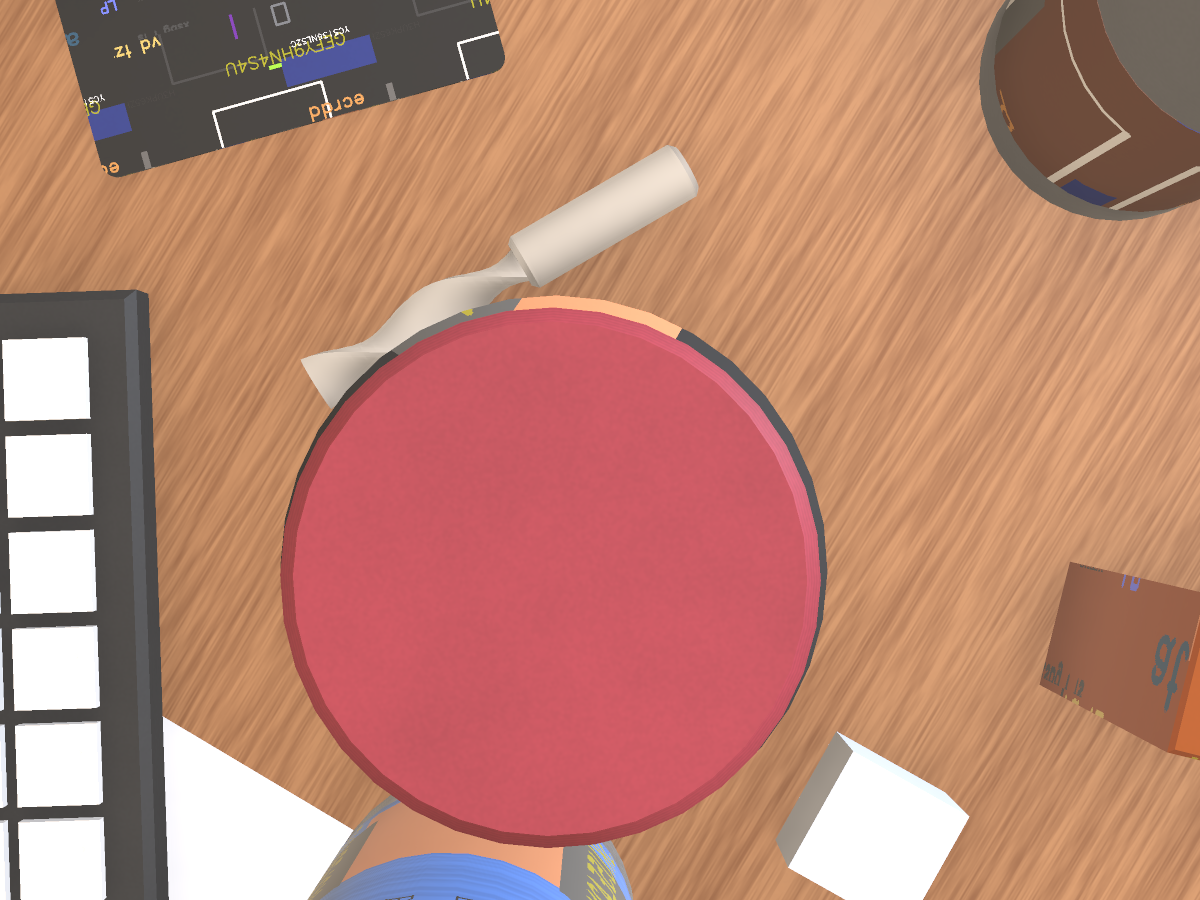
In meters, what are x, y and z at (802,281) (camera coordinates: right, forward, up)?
(0.042, 0.382, 0.035)

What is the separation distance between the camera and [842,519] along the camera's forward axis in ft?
1.25

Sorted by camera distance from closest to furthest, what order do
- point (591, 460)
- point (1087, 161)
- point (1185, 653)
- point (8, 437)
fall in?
point (591, 460)
point (1185, 653)
point (1087, 161)
point (8, 437)

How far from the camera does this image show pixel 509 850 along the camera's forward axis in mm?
309

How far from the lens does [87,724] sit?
0.36 m

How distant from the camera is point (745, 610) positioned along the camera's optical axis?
241 millimetres

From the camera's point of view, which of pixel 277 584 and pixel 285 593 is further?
pixel 277 584

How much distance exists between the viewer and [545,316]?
0.794 feet

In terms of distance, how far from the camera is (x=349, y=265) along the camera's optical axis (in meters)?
0.38

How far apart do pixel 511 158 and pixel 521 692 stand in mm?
168

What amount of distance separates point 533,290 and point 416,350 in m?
0.14

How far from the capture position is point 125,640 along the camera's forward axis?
368 millimetres

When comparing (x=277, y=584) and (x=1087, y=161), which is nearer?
(x=1087, y=161)

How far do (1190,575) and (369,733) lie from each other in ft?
0.68

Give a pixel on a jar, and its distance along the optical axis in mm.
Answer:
(552, 571), 241 mm

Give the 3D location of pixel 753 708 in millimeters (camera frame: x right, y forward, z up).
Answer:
(20, 241, -34)

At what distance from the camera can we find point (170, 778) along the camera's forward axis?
1.254 ft

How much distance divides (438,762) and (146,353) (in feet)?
0.54
